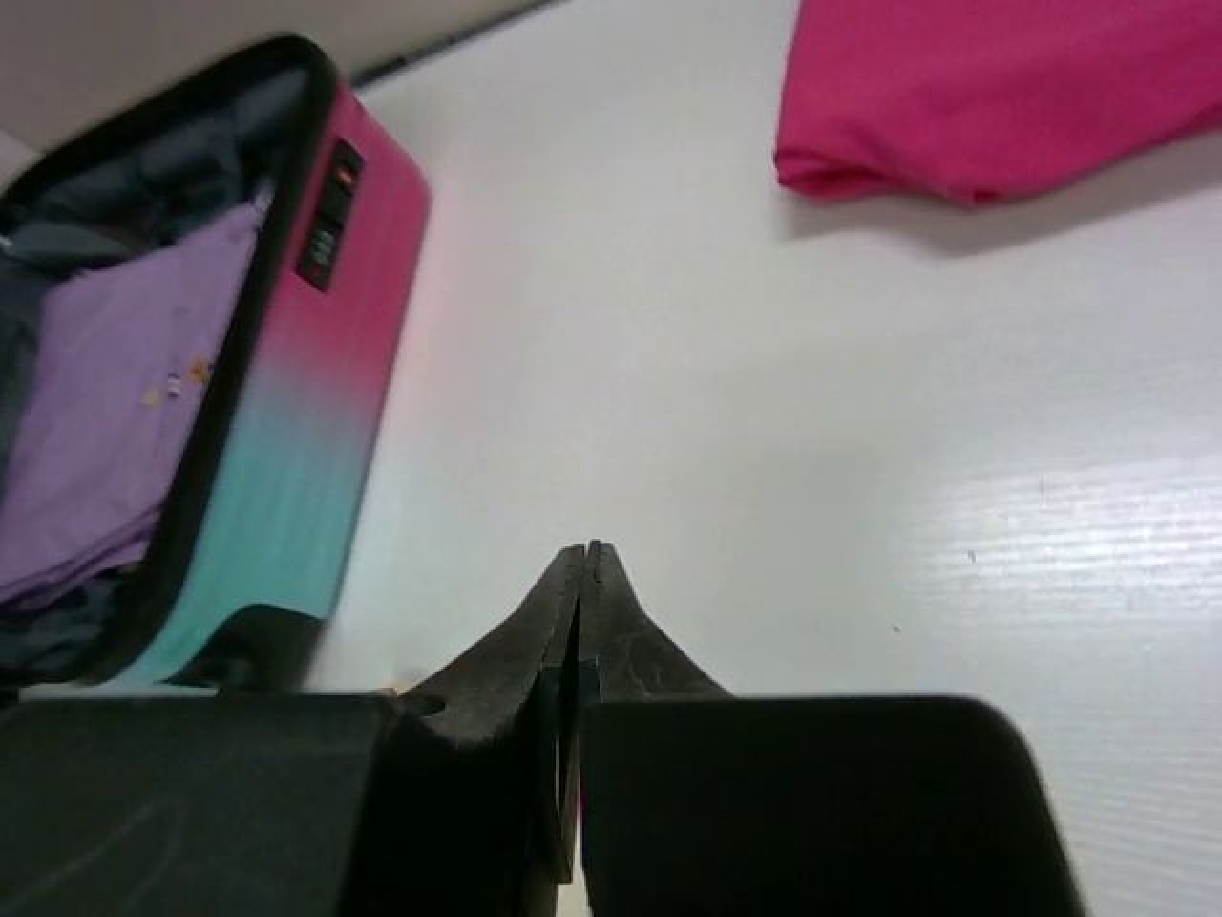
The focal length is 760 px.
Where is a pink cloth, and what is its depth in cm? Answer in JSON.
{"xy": [961, 100], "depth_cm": 30.3}
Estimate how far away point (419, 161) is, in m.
0.562
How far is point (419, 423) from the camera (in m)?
0.453
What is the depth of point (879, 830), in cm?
3.0
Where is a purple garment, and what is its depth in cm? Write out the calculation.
Location: (134, 333)
Endpoints: (32, 609), (158, 250)
Size in the image = √((158 - 32)² + (609 - 250)²) = 380 px
Physical size ≈ 27.6 cm
Distance from the camera = focal length · physical size / size in the image = 760 · 27.6 / 380 = 55.2 cm
